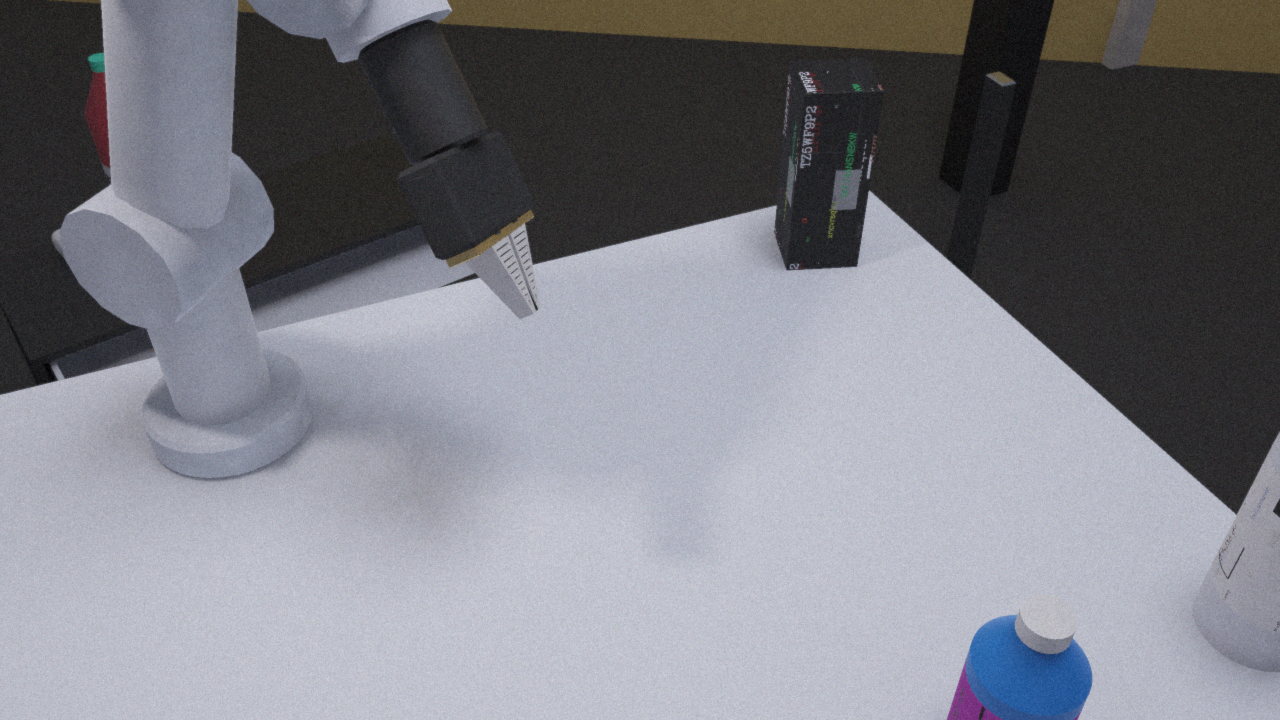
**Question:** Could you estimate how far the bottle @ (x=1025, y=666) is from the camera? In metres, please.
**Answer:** 0.602 metres.

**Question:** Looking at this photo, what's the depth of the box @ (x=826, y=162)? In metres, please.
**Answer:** 1.013 metres.

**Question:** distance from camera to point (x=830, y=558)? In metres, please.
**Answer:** 0.811 metres.

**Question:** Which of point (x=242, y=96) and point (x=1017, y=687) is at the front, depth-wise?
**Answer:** Point (x=1017, y=687).

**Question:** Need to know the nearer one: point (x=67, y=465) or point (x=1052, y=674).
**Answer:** Point (x=1052, y=674).

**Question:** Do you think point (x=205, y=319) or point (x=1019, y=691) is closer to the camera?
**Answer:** Point (x=1019, y=691).

